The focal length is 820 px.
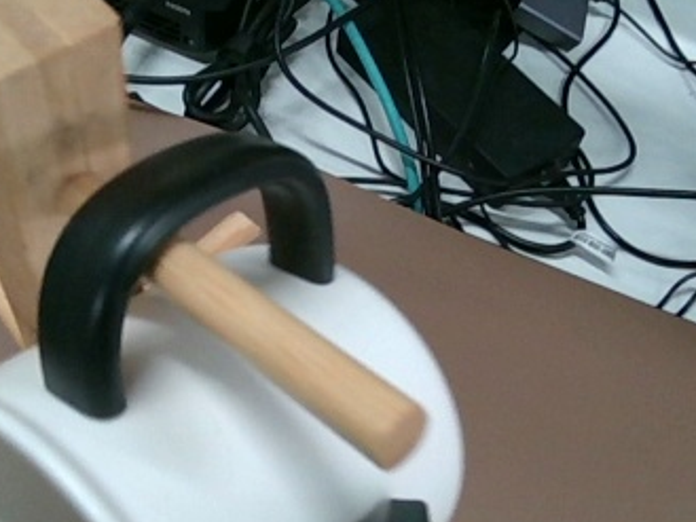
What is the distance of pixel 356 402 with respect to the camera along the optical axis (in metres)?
0.102

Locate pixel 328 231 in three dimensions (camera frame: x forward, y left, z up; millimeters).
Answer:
(156, 4, 6)

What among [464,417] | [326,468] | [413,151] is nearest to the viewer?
[326,468]

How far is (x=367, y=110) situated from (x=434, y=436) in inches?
18.17

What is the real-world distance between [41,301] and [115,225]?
1.7cm

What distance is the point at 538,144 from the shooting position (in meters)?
0.567

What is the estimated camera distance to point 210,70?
0.565m

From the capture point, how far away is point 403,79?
56.3 cm

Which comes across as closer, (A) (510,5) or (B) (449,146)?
(B) (449,146)

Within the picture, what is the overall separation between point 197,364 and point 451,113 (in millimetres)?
445

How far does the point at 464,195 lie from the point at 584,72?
18.4 centimetres

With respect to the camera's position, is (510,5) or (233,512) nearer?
(233,512)

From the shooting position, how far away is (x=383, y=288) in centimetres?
51.0

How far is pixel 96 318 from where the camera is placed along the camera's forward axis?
4.57 inches

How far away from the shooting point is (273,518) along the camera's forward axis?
0.132 meters

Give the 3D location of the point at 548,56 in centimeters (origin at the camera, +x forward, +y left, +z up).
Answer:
(66.2, -16.2, 16.6)

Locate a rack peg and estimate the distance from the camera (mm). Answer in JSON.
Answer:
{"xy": [288, 351], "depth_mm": 109}

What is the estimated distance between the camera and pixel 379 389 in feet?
0.338
